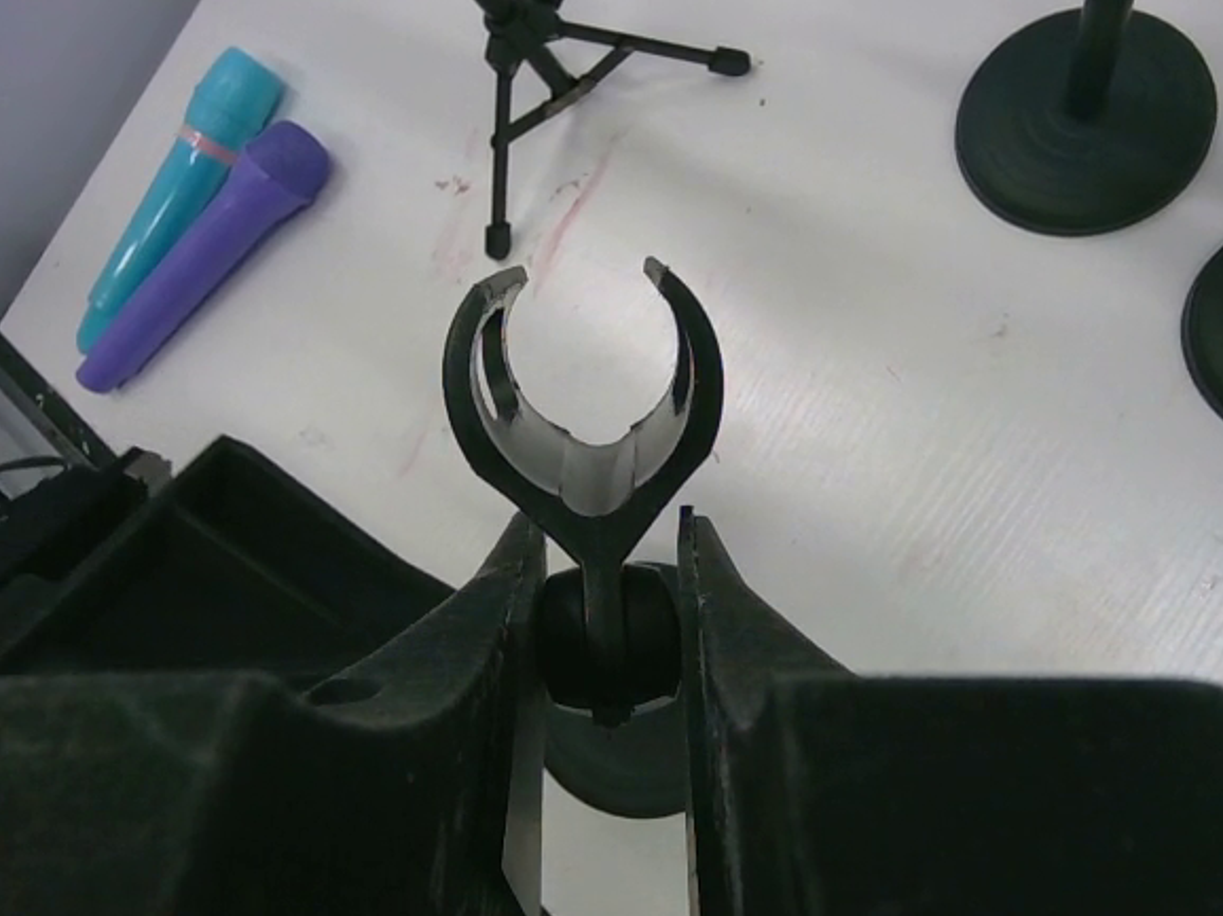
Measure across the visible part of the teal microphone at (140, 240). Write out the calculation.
Actual size ~ 22.7 cm
Opposite edges: (76, 337), (258, 64)
Size in the image = sqrt((258 - 76)**2 + (337 - 64)**2) = 328 px
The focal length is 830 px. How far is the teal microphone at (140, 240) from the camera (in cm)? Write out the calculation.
Depth = focal length * actual size / size in the image = 830 * 22.7 / 328 = 57.4 cm
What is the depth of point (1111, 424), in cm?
36.6
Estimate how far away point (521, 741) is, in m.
0.098
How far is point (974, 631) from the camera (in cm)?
37.0
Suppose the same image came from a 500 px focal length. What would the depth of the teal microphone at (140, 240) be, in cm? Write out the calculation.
Depth = focal length * actual size / size in the image = 500 * 22.7 / 328 = 34.6 cm
